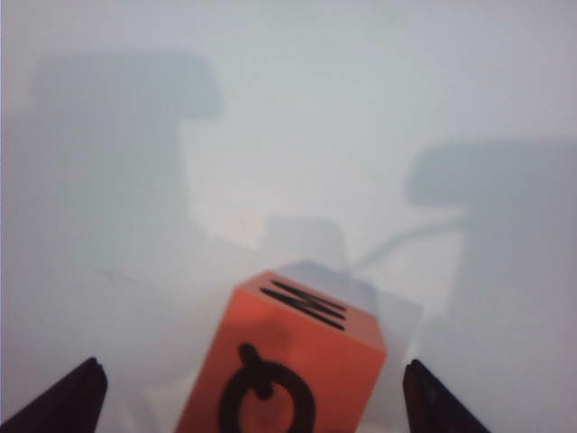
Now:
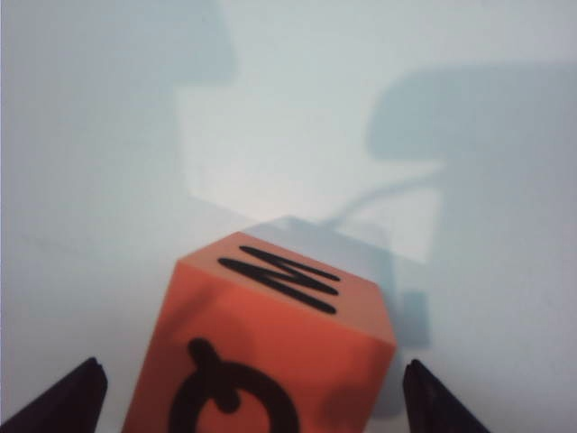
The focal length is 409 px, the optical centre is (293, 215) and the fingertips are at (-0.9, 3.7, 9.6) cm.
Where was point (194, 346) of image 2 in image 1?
[242, 348]
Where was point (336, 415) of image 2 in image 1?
[343, 403]
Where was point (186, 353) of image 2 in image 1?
[236, 354]
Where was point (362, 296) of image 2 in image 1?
[363, 321]
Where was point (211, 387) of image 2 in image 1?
[252, 380]
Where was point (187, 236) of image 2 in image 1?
[226, 274]
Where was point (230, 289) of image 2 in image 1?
[271, 308]
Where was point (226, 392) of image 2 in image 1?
[264, 384]
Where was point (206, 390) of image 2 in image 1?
[249, 381]
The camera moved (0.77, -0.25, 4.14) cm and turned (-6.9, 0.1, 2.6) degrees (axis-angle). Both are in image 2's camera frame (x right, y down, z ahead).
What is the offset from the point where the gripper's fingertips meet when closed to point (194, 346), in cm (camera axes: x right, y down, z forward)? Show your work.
Match in image 1: (242, 348)
Lens distortion: small
Without the rotation = (242, 348) rotated by (6.9, -0.1, -2.6) degrees = (248, 297)
Parallax in x = 248 − 194 = 54 px
Pixels from centre = 248 − 293 = -45 px
Depth = (focal length × move right − pixels from centre × move ahead) ÷ parallax = (409 × 0.77 − (-45) × 4.14) ÷ 54 = (314.93 − (-186.3)) ÷ 54 = 501.23 ÷ 54 = 9.3 cm
Right of the camera = (x − centre x) × depth ÷ focal length = (194 − 293) × 9.3 ÷ 409 = -2.3 cm
Down from the camera = (y − centre y) × depth ÷ focal length = (346 − 215) × 9.3 ÷ 409 = 3.0 cm
From the fingertips = (right, down, depth) − fingertips = (-2.3, 3.0, 9.3) − (-0.9, 3.7, 9.6) = (-1.4, -0.7, -0.3) cm
Between the fingers? yes
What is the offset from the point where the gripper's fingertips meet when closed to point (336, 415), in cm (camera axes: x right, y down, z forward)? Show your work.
Match in image 1: (343, 403)
Lens distortion: small
Without the rotation = (343, 403) rotated by (6.9, -0.1, -2.6) degrees = (347, 344)
Parallax in y = 344 − 415 = -71 px
Pixels from centre = 344 − 215 = 129 px
Depth = (focal length × move down − pixels from centre × move ahead) ÷ parallax = (409 × (-0.25) − 129 × 4.14) ÷ (-71) = (-102.25 − 534.06) ÷ (-71) = -636.31 ÷ (-71) = 9.0 cm
Right of the camera = (x − centre x) × depth ÷ focal length = (336 − 293) × 9.0 ÷ 409 = 0.9 cm
Down from the camera = (y − centre y) × depth ÷ focal length = (415 − 215) × 9.0 ÷ 409 = 4.4 cm
From the fingertips = (right, down, depth) − fingertips = (0.9, 4.4, 9.0) − (-0.9, 3.7, 9.6) = (1.8, 0.7, -0.6) cm
Between the fingers? yes
